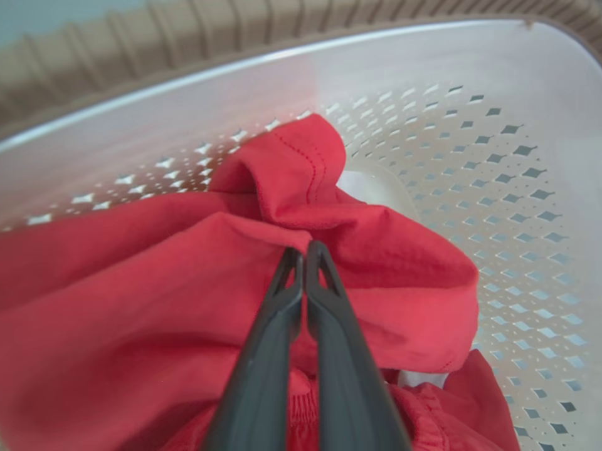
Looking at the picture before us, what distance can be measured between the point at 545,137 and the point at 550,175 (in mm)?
21

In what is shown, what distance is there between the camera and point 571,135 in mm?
140

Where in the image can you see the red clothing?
(153, 282)

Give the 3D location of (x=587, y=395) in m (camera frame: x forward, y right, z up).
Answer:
(0.150, 0.157, -0.093)

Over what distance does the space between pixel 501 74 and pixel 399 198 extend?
4.22 inches

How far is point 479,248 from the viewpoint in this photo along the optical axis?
203 mm

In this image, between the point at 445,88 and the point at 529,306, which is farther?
the point at 529,306

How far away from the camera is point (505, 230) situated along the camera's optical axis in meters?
0.185

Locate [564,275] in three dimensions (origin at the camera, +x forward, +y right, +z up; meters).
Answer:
(0.164, 0.150, -0.028)

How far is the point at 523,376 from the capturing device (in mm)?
179

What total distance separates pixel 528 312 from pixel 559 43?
0.500 ft

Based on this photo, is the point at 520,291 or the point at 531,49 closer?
the point at 531,49

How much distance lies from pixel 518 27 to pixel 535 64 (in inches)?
0.86

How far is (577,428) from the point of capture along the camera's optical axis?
14.5cm

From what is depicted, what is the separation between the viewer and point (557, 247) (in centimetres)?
16.4

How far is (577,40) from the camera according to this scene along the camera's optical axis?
11.8cm

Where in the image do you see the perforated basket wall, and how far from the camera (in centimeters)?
(466, 76), 14.5 centimeters

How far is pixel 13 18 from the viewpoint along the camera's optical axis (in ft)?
0.566

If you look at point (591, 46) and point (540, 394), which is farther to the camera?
point (540, 394)
